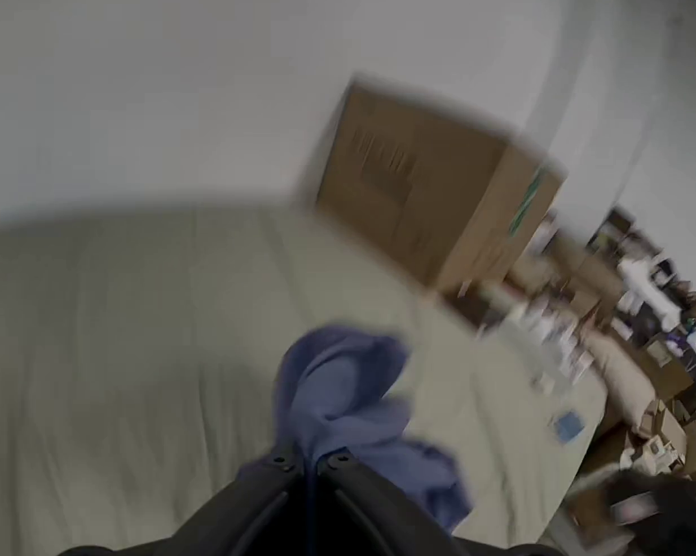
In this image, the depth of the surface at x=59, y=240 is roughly 52.5 cm.
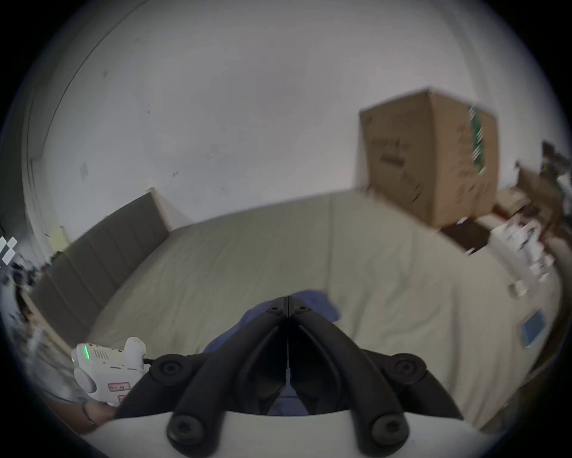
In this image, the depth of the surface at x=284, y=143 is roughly 91.3 cm.
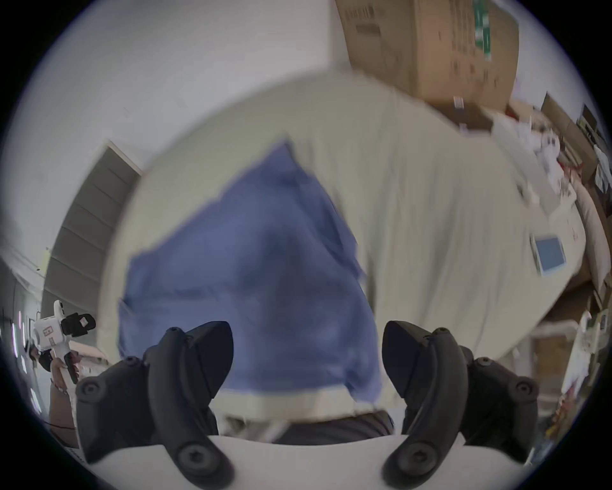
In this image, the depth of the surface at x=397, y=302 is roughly 20.5 cm.
